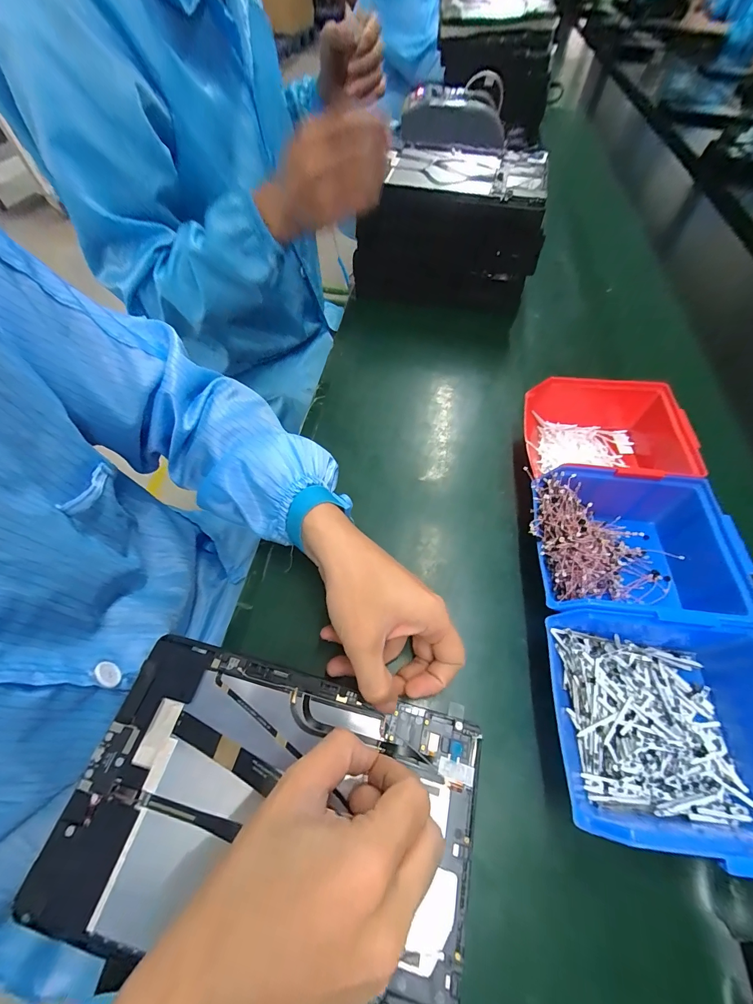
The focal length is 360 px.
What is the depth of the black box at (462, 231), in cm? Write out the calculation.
Edges: (356, 230), (544, 231)
True span ≈ 27.1 cm
Span in pixels = √((544 - 356)² + (231 - 230)²) = 188 px
Depth = focal length · true span / span in pixels = 360 · 27.1 / 188 = 51.9 cm
